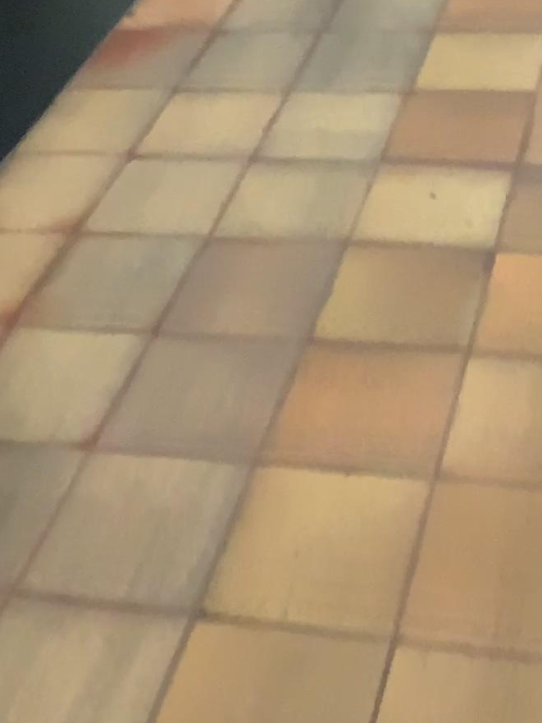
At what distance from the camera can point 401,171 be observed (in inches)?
91.3

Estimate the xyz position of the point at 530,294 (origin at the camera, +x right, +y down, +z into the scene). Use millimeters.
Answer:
(395, -101, 2002)

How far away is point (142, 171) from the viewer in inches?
96.9

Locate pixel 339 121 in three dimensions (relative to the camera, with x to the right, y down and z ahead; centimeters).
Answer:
(13, -45, 248)

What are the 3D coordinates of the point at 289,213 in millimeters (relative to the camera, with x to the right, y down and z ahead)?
(32, -253, 2278)

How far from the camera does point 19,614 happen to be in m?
1.73

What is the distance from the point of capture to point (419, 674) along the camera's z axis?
155cm

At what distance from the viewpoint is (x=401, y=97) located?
251cm

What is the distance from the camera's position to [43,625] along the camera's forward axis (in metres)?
1.71

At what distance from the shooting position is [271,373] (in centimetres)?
198

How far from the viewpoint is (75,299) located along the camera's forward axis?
2198 mm

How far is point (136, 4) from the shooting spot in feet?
9.91
